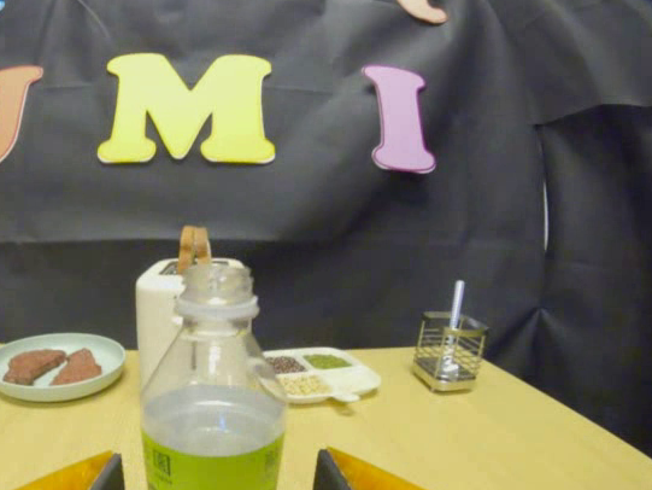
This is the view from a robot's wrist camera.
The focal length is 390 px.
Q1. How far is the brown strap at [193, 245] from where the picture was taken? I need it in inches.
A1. I'd say 17.3 inches.

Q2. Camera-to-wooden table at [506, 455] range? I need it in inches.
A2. The camera is 12.1 inches from the wooden table at [506, 455].

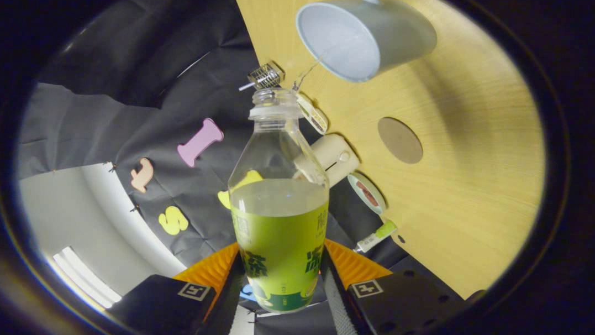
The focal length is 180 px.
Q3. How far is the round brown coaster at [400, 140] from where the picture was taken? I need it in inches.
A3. I'd say 12.5 inches.

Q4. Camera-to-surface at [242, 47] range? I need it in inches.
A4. The camera is 29.0 inches from the surface at [242, 47].

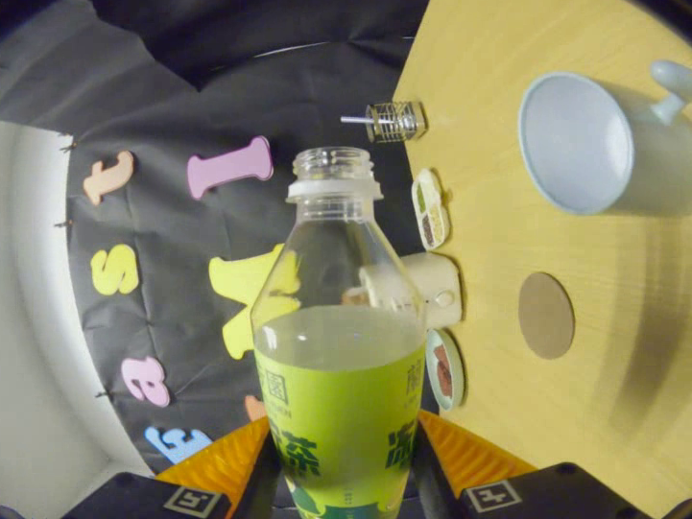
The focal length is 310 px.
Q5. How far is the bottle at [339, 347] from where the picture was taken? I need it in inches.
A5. I'd say 3.3 inches.

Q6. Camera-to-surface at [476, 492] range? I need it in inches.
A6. The camera is 2.1 inches from the surface at [476, 492].

